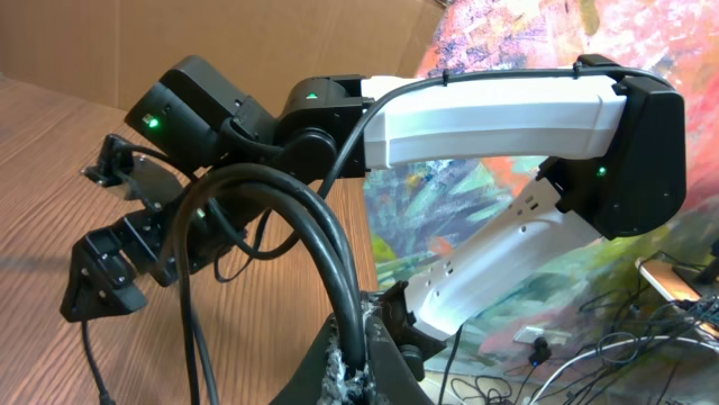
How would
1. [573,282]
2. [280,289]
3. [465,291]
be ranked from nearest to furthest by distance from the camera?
[465,291] → [280,289] → [573,282]

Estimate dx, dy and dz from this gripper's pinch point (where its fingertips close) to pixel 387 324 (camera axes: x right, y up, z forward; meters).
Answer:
(0.031, -0.104, 0.321)

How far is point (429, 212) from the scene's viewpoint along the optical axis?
3.490ft

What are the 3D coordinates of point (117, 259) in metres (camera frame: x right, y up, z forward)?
(-0.187, -0.043, 0.278)

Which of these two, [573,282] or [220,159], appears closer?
[220,159]

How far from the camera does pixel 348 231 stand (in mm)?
760

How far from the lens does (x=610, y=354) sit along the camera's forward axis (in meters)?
1.103

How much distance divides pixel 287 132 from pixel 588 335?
1.743 m

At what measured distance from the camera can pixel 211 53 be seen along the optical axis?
0.750m

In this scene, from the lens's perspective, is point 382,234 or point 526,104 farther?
point 382,234

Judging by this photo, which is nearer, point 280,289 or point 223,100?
point 223,100

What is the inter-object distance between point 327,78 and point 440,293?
0.239 meters

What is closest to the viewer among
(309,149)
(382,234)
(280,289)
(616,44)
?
(309,149)

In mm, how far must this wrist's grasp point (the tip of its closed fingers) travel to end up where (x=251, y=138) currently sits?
207

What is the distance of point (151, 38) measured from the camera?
72.3 cm

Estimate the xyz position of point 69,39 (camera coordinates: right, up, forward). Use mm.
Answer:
(-575, 321, 712)

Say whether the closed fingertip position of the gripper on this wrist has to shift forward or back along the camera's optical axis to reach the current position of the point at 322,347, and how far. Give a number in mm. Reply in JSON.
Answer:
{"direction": "back", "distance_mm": 22}

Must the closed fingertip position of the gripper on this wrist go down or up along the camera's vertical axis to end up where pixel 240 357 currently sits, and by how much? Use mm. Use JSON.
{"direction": "down", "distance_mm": 166}

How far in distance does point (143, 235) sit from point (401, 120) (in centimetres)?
21.9

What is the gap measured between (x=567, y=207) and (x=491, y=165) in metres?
0.714

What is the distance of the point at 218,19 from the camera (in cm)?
71.4

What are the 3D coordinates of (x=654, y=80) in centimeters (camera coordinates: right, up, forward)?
(22.0, 9.2, 27.1)

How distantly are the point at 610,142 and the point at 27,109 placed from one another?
93.3 centimetres

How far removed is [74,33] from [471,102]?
0.820m

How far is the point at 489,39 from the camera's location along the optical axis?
0.802m

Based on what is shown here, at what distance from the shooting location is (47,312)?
42.8 cm

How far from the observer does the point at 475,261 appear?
0.360 m
